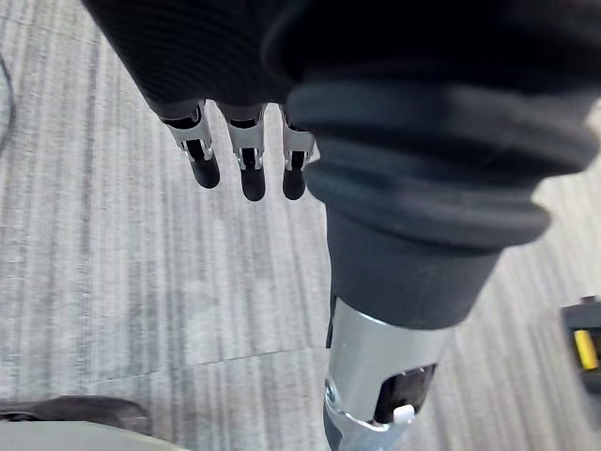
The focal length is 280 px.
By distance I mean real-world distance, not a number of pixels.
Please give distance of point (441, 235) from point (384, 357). 3.6 centimeters.
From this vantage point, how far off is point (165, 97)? 8.9 centimeters.
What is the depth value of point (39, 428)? 18.8 centimeters.
